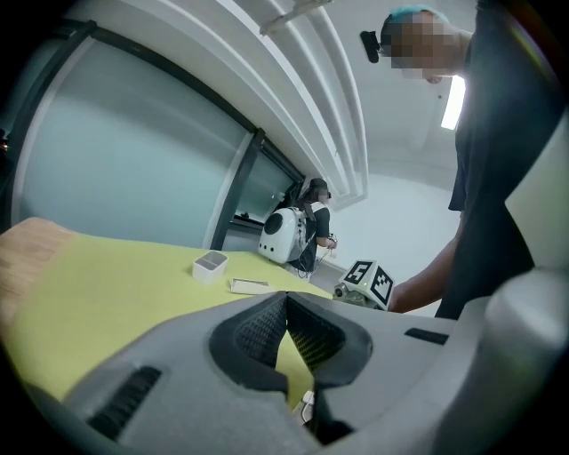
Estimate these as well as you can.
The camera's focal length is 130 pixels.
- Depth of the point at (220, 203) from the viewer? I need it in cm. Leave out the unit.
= 105.6
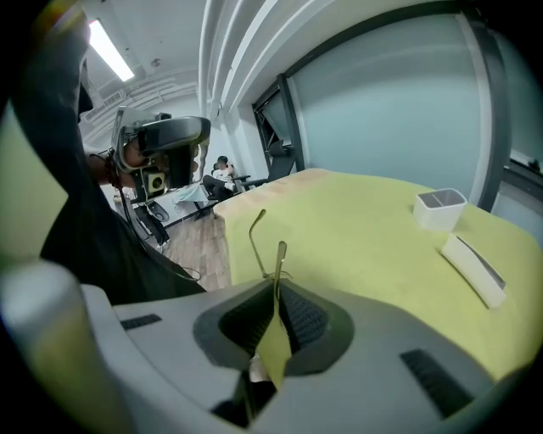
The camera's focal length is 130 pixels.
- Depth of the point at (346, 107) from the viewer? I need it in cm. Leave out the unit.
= 74.8
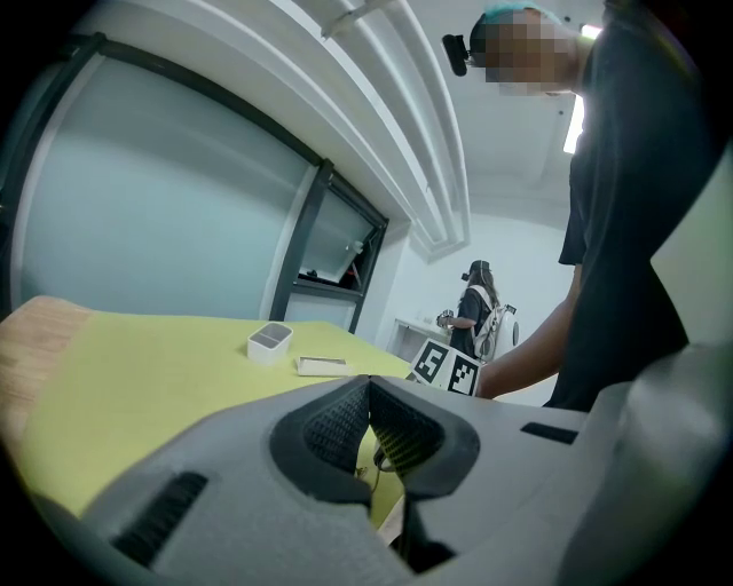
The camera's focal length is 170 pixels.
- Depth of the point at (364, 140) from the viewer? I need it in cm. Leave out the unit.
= 90.8
